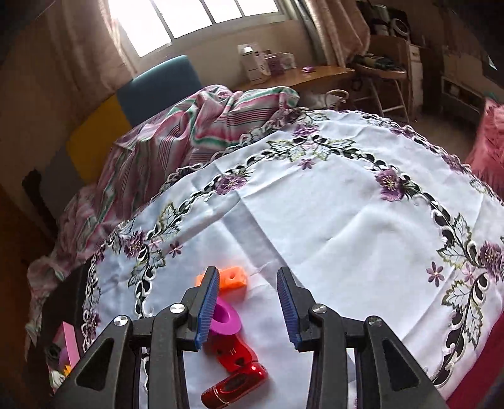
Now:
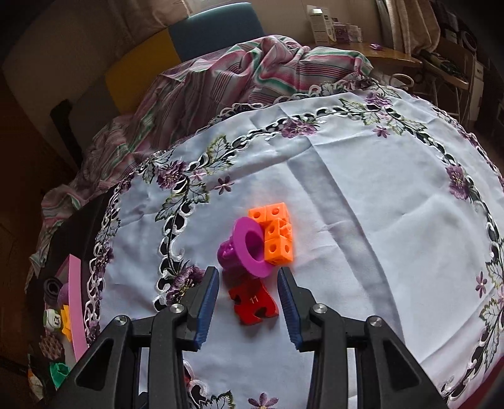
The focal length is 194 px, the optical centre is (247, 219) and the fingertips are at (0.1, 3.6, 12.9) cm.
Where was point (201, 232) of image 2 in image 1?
[163, 292]
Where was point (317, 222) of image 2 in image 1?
[249, 267]
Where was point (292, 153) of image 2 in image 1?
[225, 210]
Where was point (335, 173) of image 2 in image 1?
[261, 219]
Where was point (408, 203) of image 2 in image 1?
[334, 226]
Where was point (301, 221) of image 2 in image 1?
[237, 269]
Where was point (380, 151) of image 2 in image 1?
[305, 184]
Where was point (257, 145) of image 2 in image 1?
[197, 208]
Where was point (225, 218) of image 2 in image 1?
[179, 278]
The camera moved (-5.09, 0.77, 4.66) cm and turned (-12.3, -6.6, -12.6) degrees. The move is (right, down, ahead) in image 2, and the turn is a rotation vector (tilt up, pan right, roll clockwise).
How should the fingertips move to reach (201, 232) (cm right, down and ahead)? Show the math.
Same point in image 1: (163, 292)
Lens distortion: too large to triangulate
Estimated depth: about 23.4 cm
Right of the camera: about -5.7 cm
Down from the camera: about 1.6 cm
From the fingertips = (right, down, depth) - fingertips = (-5.7, 1.6, 23.4) - (0.1, 3.6, 12.9) = (-5.8, -2.0, 10.5) cm
Between the fingers? no
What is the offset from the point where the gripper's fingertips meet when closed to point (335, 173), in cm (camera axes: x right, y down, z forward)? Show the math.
Same point in image 1: (261, 219)
Lens distortion: too large to triangulate
Estimated depth: about 21.6 cm
Right of the camera: about 10.8 cm
Down from the camera: about -5.8 cm
From the fingertips = (right, down, depth) - fingertips = (10.8, -5.8, 21.6) - (0.1, 3.6, 12.9) = (10.7, -9.4, 8.7) cm
Between the fingers? no
